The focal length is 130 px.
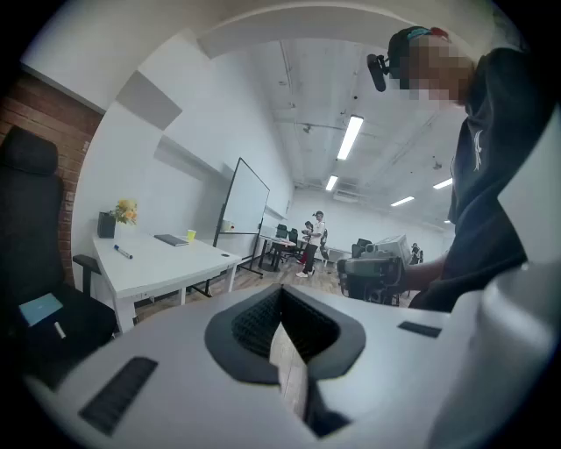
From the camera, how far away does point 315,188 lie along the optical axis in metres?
5.609

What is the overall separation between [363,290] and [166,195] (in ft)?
4.699

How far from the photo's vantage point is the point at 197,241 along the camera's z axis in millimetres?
1023

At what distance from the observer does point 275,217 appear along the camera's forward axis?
4368mm

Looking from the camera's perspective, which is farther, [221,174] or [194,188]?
[221,174]

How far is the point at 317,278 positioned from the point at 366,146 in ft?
11.424

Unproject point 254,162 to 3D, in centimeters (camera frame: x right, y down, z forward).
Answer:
(-41.6, -97.4, 205.4)

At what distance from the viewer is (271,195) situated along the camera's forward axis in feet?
10.614

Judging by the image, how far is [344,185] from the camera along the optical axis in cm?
492.5

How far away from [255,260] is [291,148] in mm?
3166

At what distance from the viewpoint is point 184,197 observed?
45.14 inches

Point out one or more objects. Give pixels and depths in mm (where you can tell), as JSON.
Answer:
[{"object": "pen", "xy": [123, 253]}, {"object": "yellow cup", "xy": [191, 235], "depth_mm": 986}, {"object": "desk", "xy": [158, 262]}]

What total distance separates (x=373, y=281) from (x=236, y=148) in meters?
1.820

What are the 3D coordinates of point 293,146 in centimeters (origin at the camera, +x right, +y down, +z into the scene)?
(35.2, -196.8, 319.4)

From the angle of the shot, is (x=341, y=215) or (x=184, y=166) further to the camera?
(x=341, y=215)

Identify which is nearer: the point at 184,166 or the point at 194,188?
the point at 184,166

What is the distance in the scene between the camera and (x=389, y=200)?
4573 millimetres

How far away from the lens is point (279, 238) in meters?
3.542
